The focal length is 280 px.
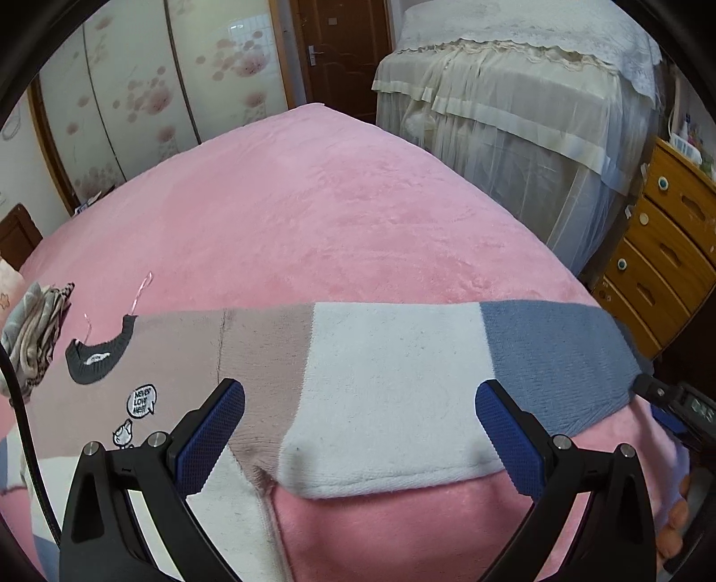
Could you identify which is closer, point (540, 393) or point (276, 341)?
point (540, 393)

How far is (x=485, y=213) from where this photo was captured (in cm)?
32.4

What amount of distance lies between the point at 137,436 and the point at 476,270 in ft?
1.215

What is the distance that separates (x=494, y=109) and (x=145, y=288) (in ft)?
3.540

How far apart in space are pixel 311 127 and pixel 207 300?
695mm

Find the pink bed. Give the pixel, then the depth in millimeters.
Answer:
(313,202), 377 millimeters

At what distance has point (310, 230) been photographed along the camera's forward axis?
0.330 m

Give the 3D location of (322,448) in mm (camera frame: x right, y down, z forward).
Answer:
(-22, 90, 154)

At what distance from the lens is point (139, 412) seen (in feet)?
0.619

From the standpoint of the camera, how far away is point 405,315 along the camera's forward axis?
9.15 inches

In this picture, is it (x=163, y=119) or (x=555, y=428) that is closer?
(x=555, y=428)

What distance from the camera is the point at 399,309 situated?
23.7 centimetres

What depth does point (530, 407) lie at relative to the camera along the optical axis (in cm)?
15.8

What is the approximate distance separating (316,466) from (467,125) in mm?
1133

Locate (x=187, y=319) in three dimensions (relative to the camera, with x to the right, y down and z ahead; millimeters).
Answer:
(-178, 17, 250)

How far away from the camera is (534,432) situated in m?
0.068

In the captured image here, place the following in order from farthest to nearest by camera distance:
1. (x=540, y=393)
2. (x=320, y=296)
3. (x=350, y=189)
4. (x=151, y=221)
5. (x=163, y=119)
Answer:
(x=163, y=119), (x=151, y=221), (x=350, y=189), (x=320, y=296), (x=540, y=393)

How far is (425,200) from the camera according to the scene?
1.142 feet
